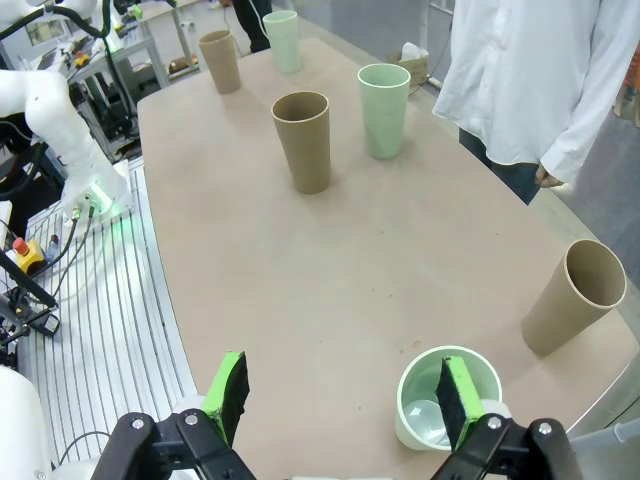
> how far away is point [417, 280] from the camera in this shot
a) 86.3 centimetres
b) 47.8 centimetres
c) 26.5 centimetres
b) 47.8 centimetres
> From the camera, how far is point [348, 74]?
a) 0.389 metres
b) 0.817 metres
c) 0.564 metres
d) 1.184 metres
b) 0.817 metres
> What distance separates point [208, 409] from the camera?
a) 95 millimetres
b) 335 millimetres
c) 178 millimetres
a) 95 millimetres
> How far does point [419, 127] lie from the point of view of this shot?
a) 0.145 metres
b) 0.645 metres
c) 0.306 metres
b) 0.645 metres
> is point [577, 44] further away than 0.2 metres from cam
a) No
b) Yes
b) Yes
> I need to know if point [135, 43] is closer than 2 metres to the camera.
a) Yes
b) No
a) Yes
